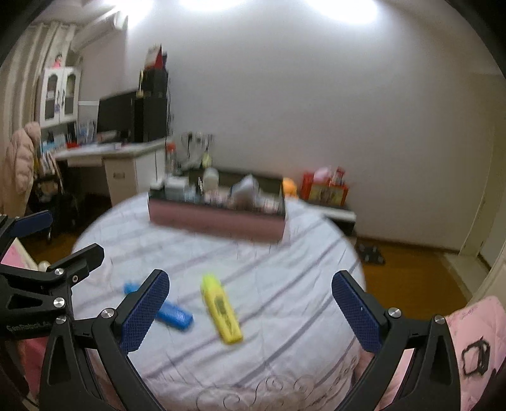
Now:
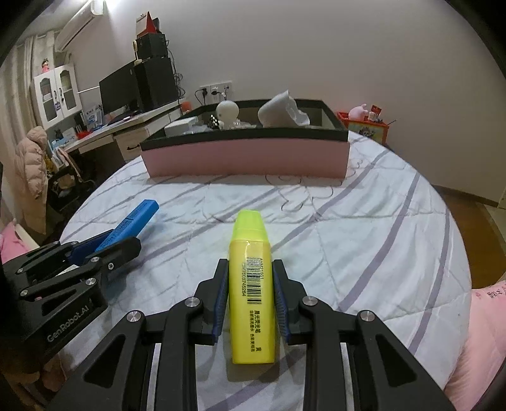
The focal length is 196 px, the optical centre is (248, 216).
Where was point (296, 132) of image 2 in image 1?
[252, 213]
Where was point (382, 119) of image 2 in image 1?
[344, 182]
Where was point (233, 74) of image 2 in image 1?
[218, 125]
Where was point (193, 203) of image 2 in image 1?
[185, 246]
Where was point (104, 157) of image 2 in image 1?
[87, 175]
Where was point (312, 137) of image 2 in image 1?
[262, 216]
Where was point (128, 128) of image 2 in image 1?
[118, 158]
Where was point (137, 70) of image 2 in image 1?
[136, 103]
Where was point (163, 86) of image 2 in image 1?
[156, 124]
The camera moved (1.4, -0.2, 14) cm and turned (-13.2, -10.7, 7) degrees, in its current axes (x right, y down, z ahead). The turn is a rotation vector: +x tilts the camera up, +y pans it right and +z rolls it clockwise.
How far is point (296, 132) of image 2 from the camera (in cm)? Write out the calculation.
Match in image 1: (252, 213)
Lens distortion: too large to triangulate
Depth by eye ≈ 19.2 cm
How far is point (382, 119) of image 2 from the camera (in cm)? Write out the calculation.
Match in image 1: (344, 182)
Lens distortion: too large to triangulate
Depth by eye ≈ 100.3 cm
